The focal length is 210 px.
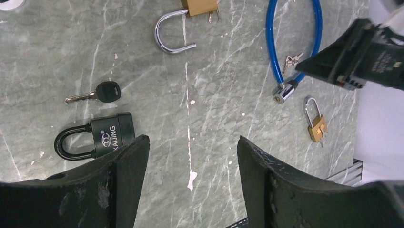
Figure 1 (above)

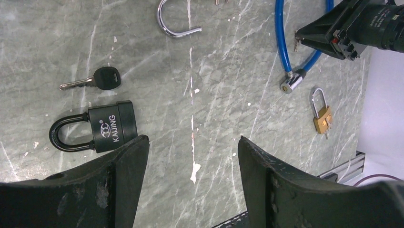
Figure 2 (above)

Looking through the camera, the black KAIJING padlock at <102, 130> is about 228 mm away.
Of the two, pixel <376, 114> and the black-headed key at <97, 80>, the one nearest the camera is the black-headed key at <97, 80>.
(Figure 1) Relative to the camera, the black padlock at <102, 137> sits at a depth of 244 mm.
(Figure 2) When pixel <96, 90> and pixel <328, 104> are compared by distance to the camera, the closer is pixel <96, 90>.
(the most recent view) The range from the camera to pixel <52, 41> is 211 mm.
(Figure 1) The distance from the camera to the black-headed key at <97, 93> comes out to 254 mm.
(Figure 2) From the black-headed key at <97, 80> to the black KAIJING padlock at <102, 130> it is 59 mm.
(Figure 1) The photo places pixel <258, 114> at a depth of 410 mm.
